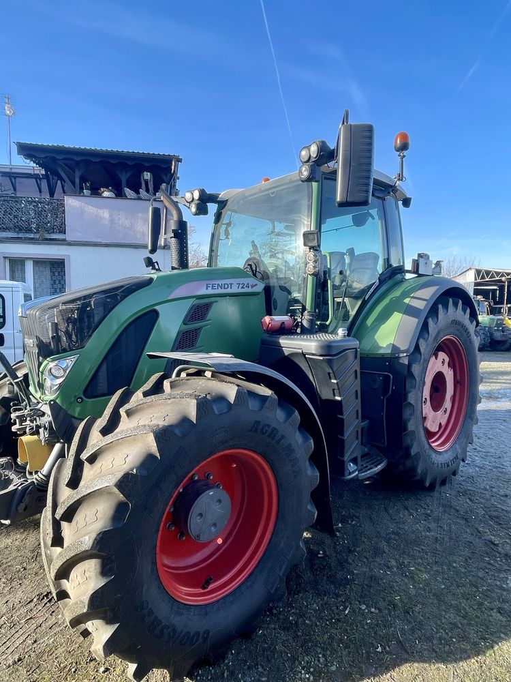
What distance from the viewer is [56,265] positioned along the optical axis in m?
13.5

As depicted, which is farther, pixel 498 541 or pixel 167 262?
pixel 167 262

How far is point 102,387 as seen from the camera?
2.25 metres

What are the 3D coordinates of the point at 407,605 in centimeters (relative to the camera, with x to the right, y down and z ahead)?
(79, 138, 211)

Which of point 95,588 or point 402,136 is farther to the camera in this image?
point 402,136

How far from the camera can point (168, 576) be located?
1.78 meters

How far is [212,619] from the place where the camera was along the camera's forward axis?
1.78m

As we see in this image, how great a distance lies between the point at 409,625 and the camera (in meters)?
1.98

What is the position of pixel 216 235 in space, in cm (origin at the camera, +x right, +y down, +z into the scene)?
(-36, -98, 376)

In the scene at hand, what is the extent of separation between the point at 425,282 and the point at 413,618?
97.4 inches

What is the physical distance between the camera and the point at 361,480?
361 centimetres

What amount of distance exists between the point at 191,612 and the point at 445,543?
5.96ft

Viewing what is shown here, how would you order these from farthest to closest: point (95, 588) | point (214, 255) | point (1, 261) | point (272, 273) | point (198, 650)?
point (1, 261)
point (214, 255)
point (272, 273)
point (198, 650)
point (95, 588)

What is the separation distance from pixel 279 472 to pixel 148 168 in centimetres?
1555

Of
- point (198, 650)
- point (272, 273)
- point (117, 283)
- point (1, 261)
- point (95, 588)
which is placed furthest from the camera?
point (1, 261)

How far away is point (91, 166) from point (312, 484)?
53.1ft

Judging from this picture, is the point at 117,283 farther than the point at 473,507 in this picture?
No

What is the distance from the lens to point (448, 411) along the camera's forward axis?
3824mm

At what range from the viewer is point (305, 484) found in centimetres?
206

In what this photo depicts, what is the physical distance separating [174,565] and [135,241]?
13101mm

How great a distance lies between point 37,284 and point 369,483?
43.0ft

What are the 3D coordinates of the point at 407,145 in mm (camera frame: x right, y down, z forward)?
(1296, -1669, 3461)

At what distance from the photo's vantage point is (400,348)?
2973mm
